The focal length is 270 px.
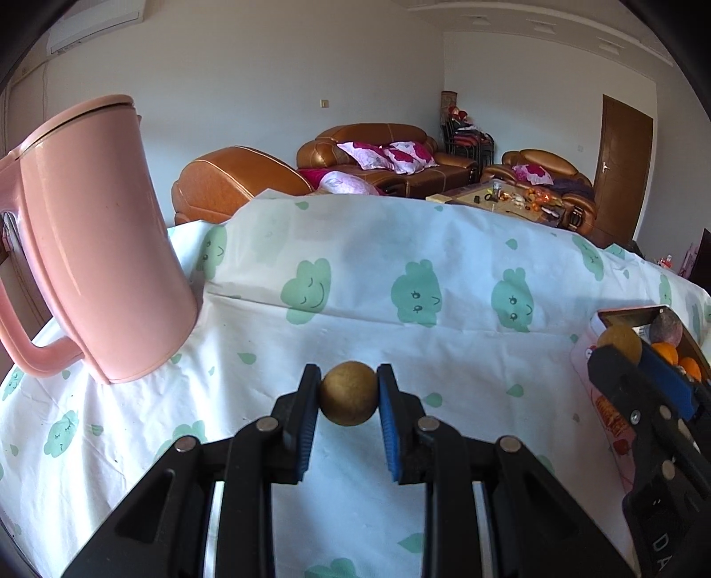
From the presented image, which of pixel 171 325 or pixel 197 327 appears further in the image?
pixel 197 327

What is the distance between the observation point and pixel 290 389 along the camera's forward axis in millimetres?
166

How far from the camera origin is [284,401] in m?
0.09

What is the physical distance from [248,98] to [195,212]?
4.077 feet

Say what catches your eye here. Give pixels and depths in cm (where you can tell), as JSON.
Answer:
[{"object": "cloth", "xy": [400, 249], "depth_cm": 23.9}, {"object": "brown fruit", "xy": [349, 392], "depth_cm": 10.1}, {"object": "pink jug", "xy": [89, 240]}]

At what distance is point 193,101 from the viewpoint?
1.36 m

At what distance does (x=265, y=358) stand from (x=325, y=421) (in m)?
0.07

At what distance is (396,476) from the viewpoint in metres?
0.07

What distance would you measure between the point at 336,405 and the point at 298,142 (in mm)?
2662

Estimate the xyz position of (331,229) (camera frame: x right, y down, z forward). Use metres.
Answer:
(-0.015, -0.069, 0.246)

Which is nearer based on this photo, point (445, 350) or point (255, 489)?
point (255, 489)

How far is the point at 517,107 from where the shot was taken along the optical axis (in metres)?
2.59

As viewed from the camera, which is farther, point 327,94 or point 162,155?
point 327,94

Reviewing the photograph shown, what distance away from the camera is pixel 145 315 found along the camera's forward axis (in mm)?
167

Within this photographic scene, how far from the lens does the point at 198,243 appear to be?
0.27m

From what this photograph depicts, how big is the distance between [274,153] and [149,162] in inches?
43.66

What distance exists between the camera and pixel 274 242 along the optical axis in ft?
0.81

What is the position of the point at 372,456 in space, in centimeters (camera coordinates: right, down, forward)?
(1.3, 8.3, 13.2)
